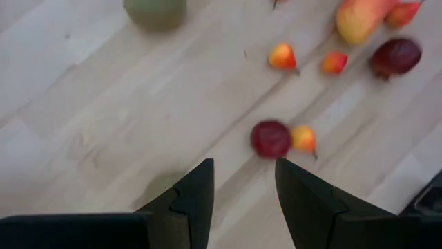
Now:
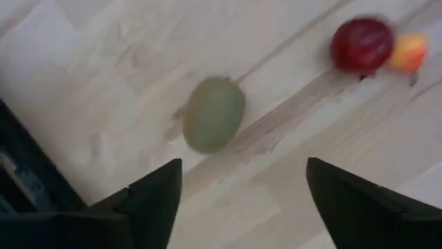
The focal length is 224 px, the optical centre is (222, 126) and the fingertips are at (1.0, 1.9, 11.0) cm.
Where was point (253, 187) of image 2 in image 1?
out of view
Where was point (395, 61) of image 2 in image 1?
[297, 145]
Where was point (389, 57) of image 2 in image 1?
[292, 144]
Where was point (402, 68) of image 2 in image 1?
[304, 149]
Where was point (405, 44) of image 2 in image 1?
[300, 134]
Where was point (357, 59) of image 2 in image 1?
[269, 149]
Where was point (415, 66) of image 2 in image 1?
[312, 147]
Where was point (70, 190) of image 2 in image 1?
out of view
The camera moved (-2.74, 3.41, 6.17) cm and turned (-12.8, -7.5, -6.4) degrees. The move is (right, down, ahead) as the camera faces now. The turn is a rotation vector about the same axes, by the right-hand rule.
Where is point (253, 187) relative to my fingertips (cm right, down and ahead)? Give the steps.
In image 1: out of view, so can't triangulate
Depth by eye ≈ 25.0 cm
Right of the camera = (x - centre x) * depth / focal length = (253 - 222) * 25.0 / 224 = 3.5 cm
Down from the camera = (y - centre y) * depth / focal length = (187 - 126) * 25.0 / 224 = 6.8 cm
Offset = (right, down, depth) - fingertips = (3.5, 6.8, 25.0) - (1.0, 1.9, 11.0) = (2.5, 4.9, 14.0) cm
Would the fingertips close on that exact spot? no
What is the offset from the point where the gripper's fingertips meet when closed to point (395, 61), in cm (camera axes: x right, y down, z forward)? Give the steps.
In image 1: (297, 145)
Lens distortion: small
With the camera's turn undone = (297, 145) rotated by (12.8, 7.5, 6.4) degrees = (332, 105)
Disparity in x = 332 - 395 = -63 px
Pixels from centre = 332 - 222 = 110 px
Depth = (focal length * move right - pixels from centre * move ahead) / disparity = (224 * (-2.74) - 110 * 6.17) / (-63) = (-613.76 - 678.7) / (-63) = -1292.46 / (-63) = 20.5 cm
Right of the camera ≈ 16.0 cm
Down from the camera ≈ -6.0 cm
Offset = (right, down, depth) - fingertips = (16.0, -6.0, 20.5) - (1.0, 1.9, 11.0) = (15.0, -7.9, 9.5) cm
Would the fingertips close on that exact spot? no
